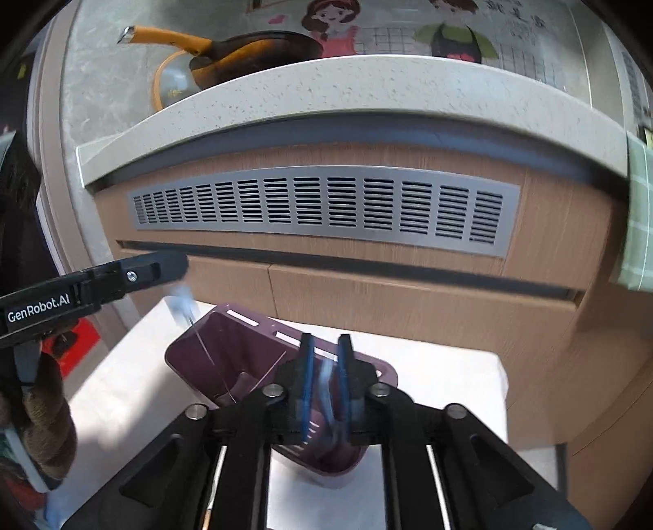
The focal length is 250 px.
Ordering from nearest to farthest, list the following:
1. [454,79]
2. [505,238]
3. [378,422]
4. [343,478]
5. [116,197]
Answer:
[378,422] → [454,79] → [343,478] → [505,238] → [116,197]

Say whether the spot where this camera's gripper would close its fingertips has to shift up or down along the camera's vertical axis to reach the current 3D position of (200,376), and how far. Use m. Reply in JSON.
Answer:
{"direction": "down", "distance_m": 0.068}

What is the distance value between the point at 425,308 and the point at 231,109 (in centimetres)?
31.4

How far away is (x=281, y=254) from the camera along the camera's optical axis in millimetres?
320

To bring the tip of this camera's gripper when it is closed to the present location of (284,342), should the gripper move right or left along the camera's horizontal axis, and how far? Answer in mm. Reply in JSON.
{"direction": "left", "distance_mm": 35}

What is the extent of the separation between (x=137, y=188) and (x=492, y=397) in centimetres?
62.0

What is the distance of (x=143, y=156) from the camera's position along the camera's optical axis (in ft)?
0.908

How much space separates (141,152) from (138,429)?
38.0cm

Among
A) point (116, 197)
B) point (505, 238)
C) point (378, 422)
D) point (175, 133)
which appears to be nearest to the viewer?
point (378, 422)

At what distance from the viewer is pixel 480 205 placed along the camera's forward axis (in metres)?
0.205

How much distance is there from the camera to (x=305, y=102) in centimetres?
18.4

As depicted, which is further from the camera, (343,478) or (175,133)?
(175,133)

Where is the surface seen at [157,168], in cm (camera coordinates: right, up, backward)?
(-25.8, 16.8, -29.8)

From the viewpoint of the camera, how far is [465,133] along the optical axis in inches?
6.95

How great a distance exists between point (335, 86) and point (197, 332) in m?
0.257

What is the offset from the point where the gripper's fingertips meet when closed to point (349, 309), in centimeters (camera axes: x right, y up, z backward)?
(3.1, -0.6, -19.5)

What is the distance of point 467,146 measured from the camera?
0.598ft

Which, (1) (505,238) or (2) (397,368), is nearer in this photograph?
(1) (505,238)

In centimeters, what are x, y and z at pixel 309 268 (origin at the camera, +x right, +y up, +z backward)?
(-1.9, 1.1, -31.9)

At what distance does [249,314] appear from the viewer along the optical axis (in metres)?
0.231

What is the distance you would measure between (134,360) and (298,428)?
1.276 ft

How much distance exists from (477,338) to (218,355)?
318 mm

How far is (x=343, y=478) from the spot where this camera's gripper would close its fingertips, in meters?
0.161

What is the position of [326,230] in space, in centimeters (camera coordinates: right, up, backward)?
(0.1, 5.1, -27.4)

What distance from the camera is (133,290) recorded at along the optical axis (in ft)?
0.346

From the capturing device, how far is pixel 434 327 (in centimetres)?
29.6

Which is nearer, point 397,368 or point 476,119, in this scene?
point 476,119
